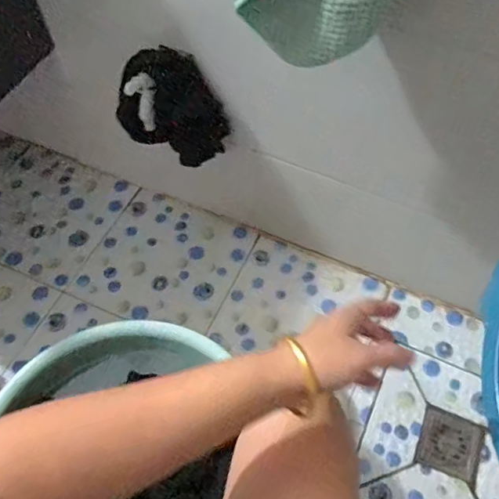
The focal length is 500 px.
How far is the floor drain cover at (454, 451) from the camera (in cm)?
89.2
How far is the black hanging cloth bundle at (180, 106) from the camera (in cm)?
79.4
